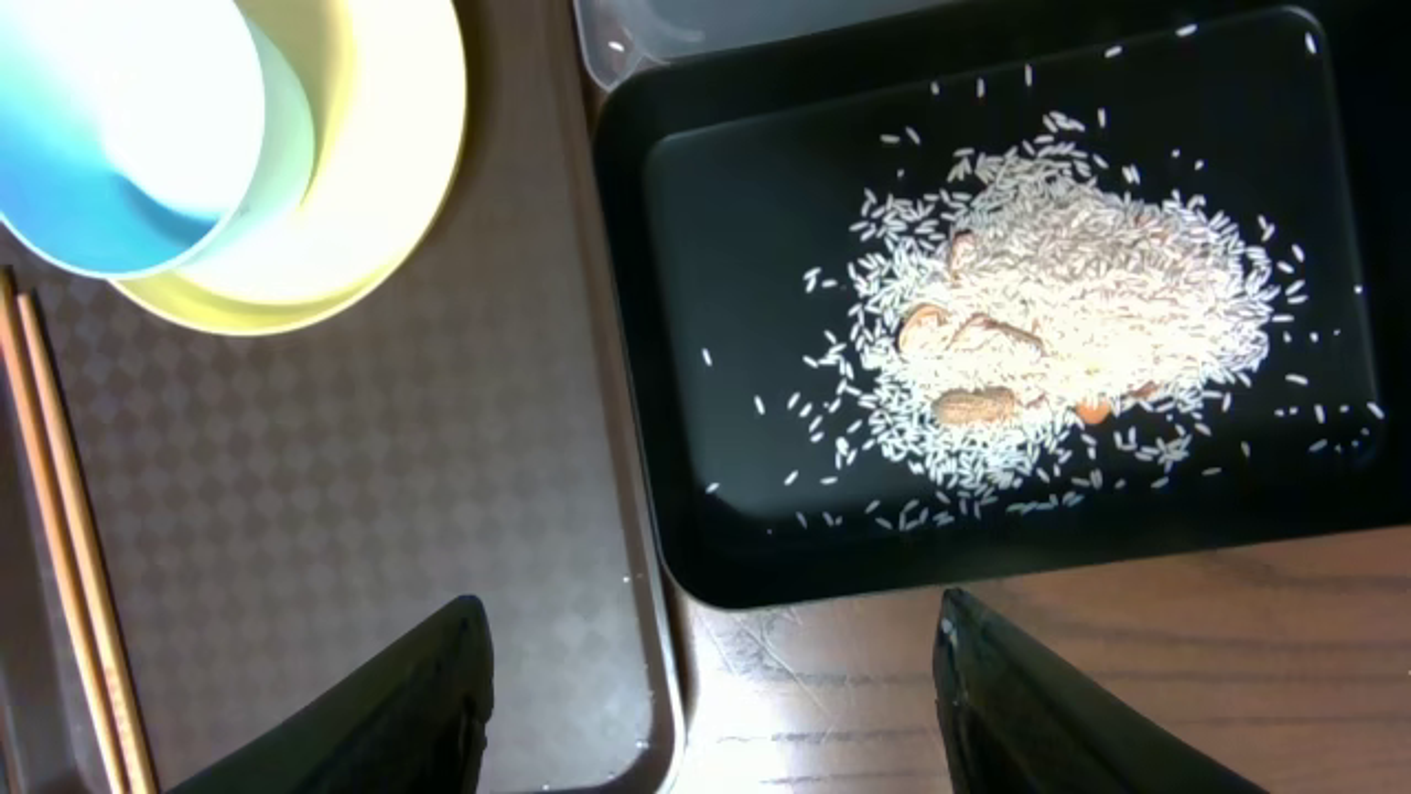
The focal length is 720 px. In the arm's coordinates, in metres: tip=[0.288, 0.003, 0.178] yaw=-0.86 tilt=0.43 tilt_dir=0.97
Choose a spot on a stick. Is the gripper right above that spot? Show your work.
Stick: pixel (36, 444)
Spot straight below the gripper: (755, 477)
Offset right in the picture ≈ -0.320 m
Offset up in the picture ≈ 0.007 m
Picture right, in the arm's axes = (cos(yaw), sin(yaw)) = (cos(-0.86), sin(-0.86)) = (0.652, -0.758)
Picture up, in the arm's axes = (-sin(yaw), cos(yaw)) = (0.758, 0.652)
Move = offset right × picture right + offset up × picture up = -0.320 × (0.652, -0.758) + 0.007 × (0.758, 0.652) = (-0.203, 0.247) m
Target = tip + move = (0.288, 0.003) + (-0.203, 0.247) = (0.085, 0.250) m
Length of the move = √((-0.203)² + 0.247²) = 0.320 m
Lined up (within 0.02 m)? 0.320 ≥ 0.02, so no
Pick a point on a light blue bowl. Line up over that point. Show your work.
Light blue bowl: pixel (135, 76)
Spot straight below the gripper: (755, 477)
Offset right in the picture ≈ -0.252 m
Offset up in the picture ≈ 0.160 m
Picture right, in the arm's axes = (cos(yaw), sin(yaw)) = (cos(-0.86), sin(-0.86)) = (0.652, -0.758)
Picture up, in the arm's axes = (-sin(yaw), cos(yaw)) = (0.758, 0.652)
Move = offset right × picture right + offset up × picture up = -0.252 × (0.652, -0.758) + 0.160 × (0.758, 0.652) = (-0.043, 0.295) m
Target = tip + move = (0.288, 0.003) + (-0.043, 0.295) = (0.245, 0.298) m
Length of the move = √((-0.043)² + 0.295²) = 0.298 m
Lined up before the move (within 0.02 m)? 0.298 ≥ 0.02, so no
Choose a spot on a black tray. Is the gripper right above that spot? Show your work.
Black tray: pixel (741, 157)
Spot straight below the gripper: (755, 477)
Offset right in the picture ≈ -0.006 m
Offset up in the picture ≈ 0.124 m
Picture right, in the arm's axes = (cos(yaw), sin(yaw)) = (cos(-0.86), sin(-0.86)) = (0.652, -0.758)
Picture up, in the arm's axes = (-sin(yaw), cos(yaw)) = (0.758, 0.652)
Move = offset right × picture right + offset up × picture up = -0.006 × (0.652, -0.758) + 0.124 × (0.758, 0.652) = (0.090, 0.085) m
Target = tip + move = (0.288, 0.003) + (0.090, 0.085) = (0.378, 0.088) m
Length of the move = √(0.090² + 0.085²) = 0.124 m
Lined up (within 0.02 m)? 0.124 ≥ 0.02, so no
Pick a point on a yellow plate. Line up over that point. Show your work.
Yellow plate: pixel (375, 54)
Spot straight below the gripper: (755, 477)
Offset right in the picture ≈ -0.154 m
Offset up in the picture ≈ 0.169 m
Picture right, in the arm's axes = (cos(yaw), sin(yaw)) = (cos(-0.86), sin(-0.86)) = (0.652, -0.758)
Picture up, in the arm's axes = (-sin(yaw), cos(yaw)) = (0.758, 0.652)
Move = offset right × picture right + offset up × picture up = -0.154 × (0.652, -0.758) + 0.169 × (0.758, 0.652) = (0.028, 0.227) m
Target = tip + move = (0.288, 0.003) + (0.028, 0.227) = (0.316, 0.230) m
Length of the move = √(0.028² + 0.227²) = 0.229 m
Lined up before the move (within 0.02 m)? 0.229 ≥ 0.02, so no
